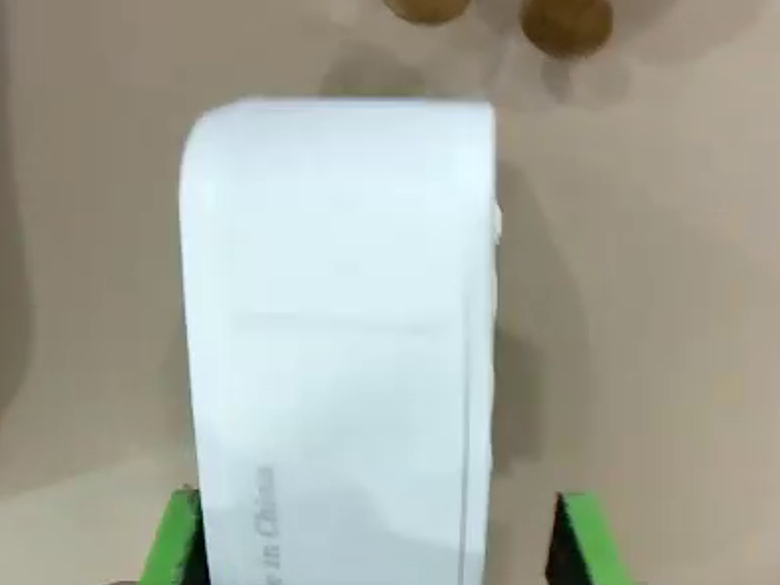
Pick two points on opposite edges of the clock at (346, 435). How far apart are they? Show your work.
Actual span ≈ 4.5 cm
Endpoints: (195, 435), (490, 435)
Span in the image = 490 - 195 = 295 px
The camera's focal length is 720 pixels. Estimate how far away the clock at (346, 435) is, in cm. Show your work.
Depth = focal length × actual span / span in the image = 720 × 4.5 / 295 = 11.0 cm
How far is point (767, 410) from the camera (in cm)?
15.8
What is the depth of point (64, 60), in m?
0.17
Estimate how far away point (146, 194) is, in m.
0.18
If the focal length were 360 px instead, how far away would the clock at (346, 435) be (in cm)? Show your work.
Depth = focal length × actual span / span in the image = 360 × 4.5 / 295 = 5.5 cm
